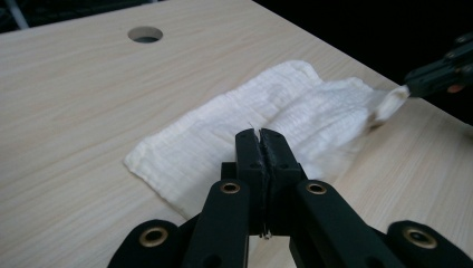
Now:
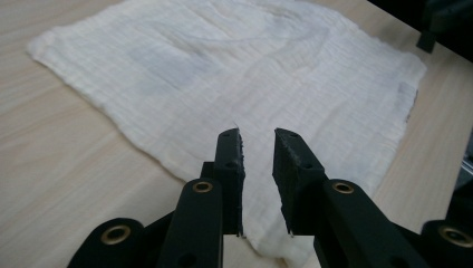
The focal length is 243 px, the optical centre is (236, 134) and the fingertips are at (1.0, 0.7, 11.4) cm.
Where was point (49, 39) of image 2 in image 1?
[142, 150]
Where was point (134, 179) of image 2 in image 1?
out of view
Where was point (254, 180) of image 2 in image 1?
out of view
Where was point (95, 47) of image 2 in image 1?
[179, 154]
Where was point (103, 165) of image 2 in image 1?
out of view
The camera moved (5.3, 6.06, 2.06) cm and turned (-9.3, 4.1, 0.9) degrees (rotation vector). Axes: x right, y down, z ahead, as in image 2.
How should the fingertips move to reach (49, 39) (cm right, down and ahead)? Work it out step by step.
Same point in image 1: (142, 150)
Lens distortion: small
Without the rotation = (142, 150) rotated by (9.3, -4.1, -0.9) degrees = (121, 112)
Parallax in y = 112 - 39 = 73 px
Pixels from centre = 112 - 134 = -22 px
Depth = (focal length · move down - pixels from centre · move ahead) / parallax = (243 · 6.06 - (-22) · 2.06) / 73 = (1472.58 - (-45.32)) / 73 = 1517.9 / 73 = 20.8 cm
Right of the camera ≈ -16.2 cm
Down from the camera ≈ -8.2 cm
Offset = (right, down, depth) - fingertips = (-16.2, -8.2, 20.8) - (1.0, 0.7, 11.4) = (-17.2, -8.9, 9.4) cm
If I closed now, would that point be between the fingertips? no
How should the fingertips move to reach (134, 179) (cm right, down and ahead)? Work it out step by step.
Same point in image 1: out of view, so can't triangulate
Estimated depth ≈ 16.4 cm
Right of the camera = (x - centre x) · depth / focal length = (134 - 236) · 16.4 / 243 = -6.9 cm
Down from the camera = (y - centre y) · depth / focal length = (179 - 134) · 16.4 / 243 = 3.0 cm
Offset = (right, down, depth) - fingertips = (-6.9, 3.0, 16.4) - (1.0, 0.7, 11.4) = (-7.9, 2.3, 5.0) cm
If I closed now, would that point be between the fingertips? no
